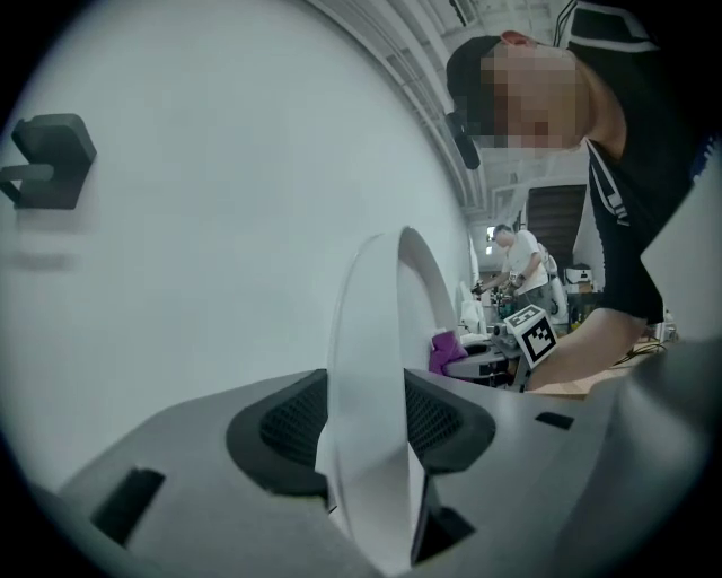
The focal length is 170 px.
What's the distance from my viewpoint to the surface at (289, 330) in cm? Reply in plain English. Looks like 31.8 cm.
What's the distance from my viewpoint to the surface at (410, 139) in cm? Reply in plain English. Looks like 96.5 cm.
What's the distance from my viewpoint to the surface at (489, 406) in cm? Reply in plain English. Looks like 5.6 cm.
What's the distance from my viewpoint to the surface at (264, 248) in cm? Reply in plain English. Looks like 28.4 cm.
What's the distance from my viewpoint to the surface at (451, 217) in cm? Reply in plain English. Looks like 185.6 cm.
What's the distance from my viewpoint to the surface at (440, 237) in cm? Reply in plain English. Looks like 133.3 cm.
How far from the camera would you say the surface at (315, 155) is in cm? Reply in plain English. Depth: 36.9 cm.
The surface at (410, 139) to the surface at (264, 248), how far in cm? Reply in plain English. I'd say 131.6 cm.
